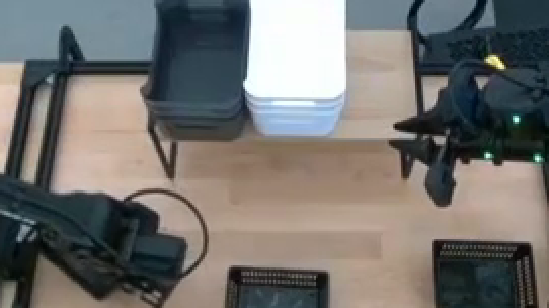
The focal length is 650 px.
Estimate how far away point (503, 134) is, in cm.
76.2
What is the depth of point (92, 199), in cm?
75.6
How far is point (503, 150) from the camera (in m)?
0.766
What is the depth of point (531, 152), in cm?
75.0
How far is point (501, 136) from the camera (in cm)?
76.3
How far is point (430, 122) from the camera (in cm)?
84.3
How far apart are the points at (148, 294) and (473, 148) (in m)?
0.479
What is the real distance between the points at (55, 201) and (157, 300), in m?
0.235
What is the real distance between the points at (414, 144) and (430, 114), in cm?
4.7
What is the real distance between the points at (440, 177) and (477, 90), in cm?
16.0
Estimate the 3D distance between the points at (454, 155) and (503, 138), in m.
0.066
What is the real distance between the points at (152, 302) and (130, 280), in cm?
4.8
